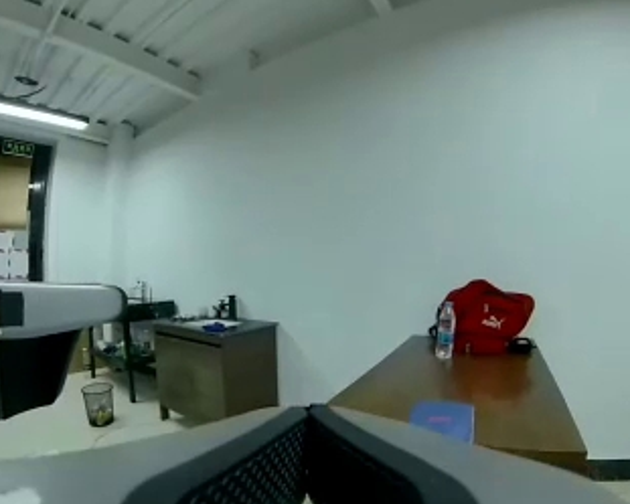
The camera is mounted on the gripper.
<question>Depth of point (521,63) from the viewer? Give it in centimetres.</question>
<answer>About 123 centimeters.</answer>
<question>Work out how far point (266,296) is from the camera's viewpoint. Give it in centimetres.</question>
<answer>About 201 centimeters.</answer>
<question>Point (193,23): less than 300 centimeters from camera? Answer yes or no.</question>
<answer>Yes.</answer>
<question>Tell which is farther away: point (233,199) or point (57,239).</question>
<answer>Point (57,239).</answer>
<question>Is point (163,375) located more distant from the camera compared to point (444,393)? Answer yes or no.</question>
<answer>Yes.</answer>
